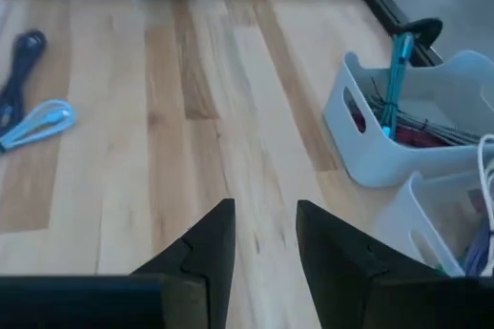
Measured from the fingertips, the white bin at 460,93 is 0.401 m away.
